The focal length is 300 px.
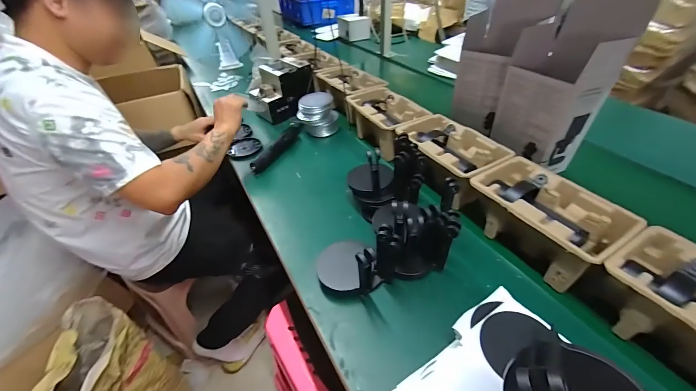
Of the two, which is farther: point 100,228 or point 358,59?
point 358,59

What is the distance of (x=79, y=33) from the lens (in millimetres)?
615

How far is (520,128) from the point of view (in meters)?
0.654

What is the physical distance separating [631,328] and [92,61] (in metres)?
1.114

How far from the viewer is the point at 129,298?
1.016 metres

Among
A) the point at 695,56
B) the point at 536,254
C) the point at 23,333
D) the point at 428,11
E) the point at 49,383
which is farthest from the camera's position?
the point at 428,11

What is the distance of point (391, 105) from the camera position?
83.0cm

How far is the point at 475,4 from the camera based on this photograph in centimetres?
139.1

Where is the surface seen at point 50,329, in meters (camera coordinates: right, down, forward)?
(-0.864, 0.391, 0.867)

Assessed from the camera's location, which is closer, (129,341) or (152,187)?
(152,187)

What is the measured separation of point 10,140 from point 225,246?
49.2 centimetres

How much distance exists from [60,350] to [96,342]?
0.081 m

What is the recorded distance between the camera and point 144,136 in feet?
2.845

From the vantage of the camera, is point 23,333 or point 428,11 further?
point 428,11

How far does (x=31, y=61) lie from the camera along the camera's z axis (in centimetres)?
54.5

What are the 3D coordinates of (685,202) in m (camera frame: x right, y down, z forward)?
(0.816, 0.018, 0.721)

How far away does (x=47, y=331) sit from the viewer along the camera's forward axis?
86.3cm

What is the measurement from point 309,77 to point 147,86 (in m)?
0.941

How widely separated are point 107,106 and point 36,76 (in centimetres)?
10.1

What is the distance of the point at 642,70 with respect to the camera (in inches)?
53.64

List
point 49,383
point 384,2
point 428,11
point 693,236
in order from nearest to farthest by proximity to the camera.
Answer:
point 49,383, point 693,236, point 384,2, point 428,11

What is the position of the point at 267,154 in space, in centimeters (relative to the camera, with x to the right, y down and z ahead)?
(-20.9, -10.7, 77.6)

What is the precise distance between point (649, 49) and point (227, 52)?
6.209ft
